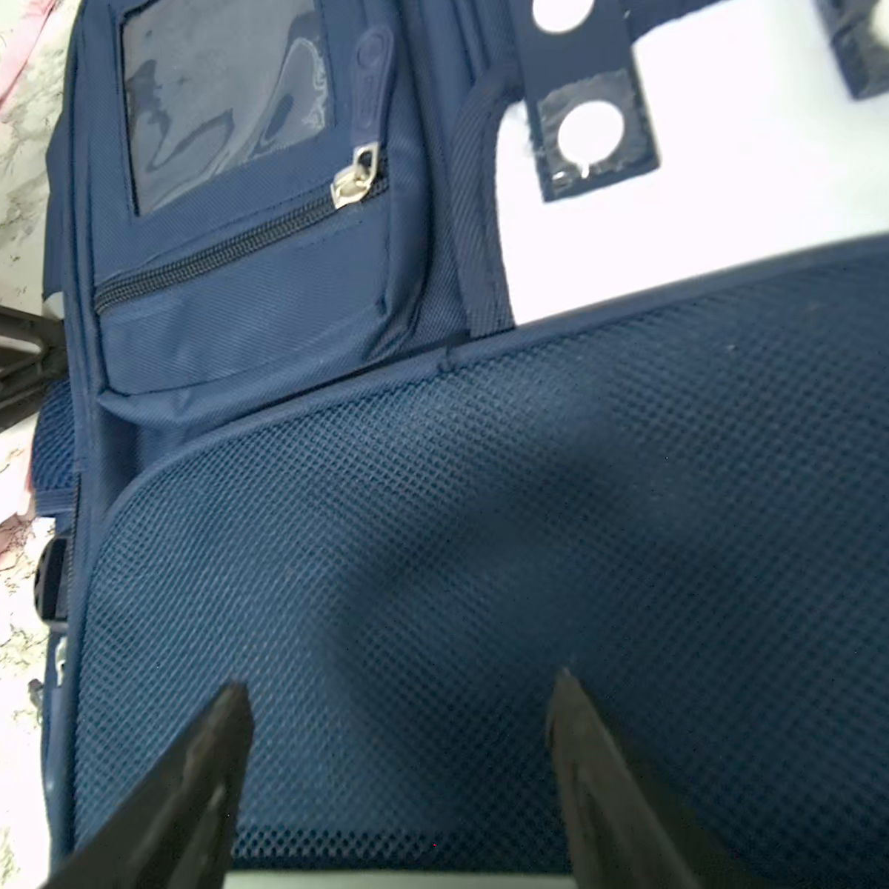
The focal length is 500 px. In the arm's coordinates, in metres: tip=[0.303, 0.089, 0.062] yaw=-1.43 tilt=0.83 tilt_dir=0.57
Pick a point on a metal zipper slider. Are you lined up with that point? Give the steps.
Metal zipper slider: pixel (373, 66)
Spot straight below the gripper: (424, 710)
Gap right in the picture ≈ -0.012 m
Gap up in the picture ≈ 0.155 m
Picture right, in the arm's axes = (cos(yaw), sin(yaw)) = (cos(-1.43), sin(-1.43)) = (0.140, -0.990)
Picture up, in the arm's axes = (-sin(yaw), cos(yaw)) = (0.990, 0.140)
Move = gap right × picture right + gap up × picture up = -0.012 × (0.140, -0.990) + 0.155 × (0.990, 0.140) = (0.152, 0.034) m
Target = tip + move = (0.303, 0.089) + (0.152, 0.034) = (0.455, 0.123) m
Length of the move = √(0.152² + 0.034²) = 0.156 m
Lined up (within 0.02 m)? 0.156 ≥ 0.02, so no
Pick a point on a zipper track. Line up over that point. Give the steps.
Zipper track: pixel (318, 208)
Spot straight below the gripper: (424, 710)
Gap right in the picture ≈ -0.030 m
Gap up in the picture ≈ 0.118 m
Picture right, in the arm's axes = (cos(yaw), sin(yaw)) = (cos(-1.43), sin(-1.43)) = (0.140, -0.990)
Picture up, in the arm's axes = (-sin(yaw), cos(yaw)) = (0.990, 0.140)
Move = gap right × picture right + gap up × picture up = -0.030 × (0.140, -0.990) + 0.118 × (0.990, 0.140) = (0.113, 0.046) m
Target = tip + move = (0.303, 0.089) + (0.113, 0.046) = (0.416, 0.135) m
Length of the move = √(0.113² + 0.046²) = 0.122 m
Lined up before moving (within 0.02 m)? 0.122 ≥ 0.02, so no
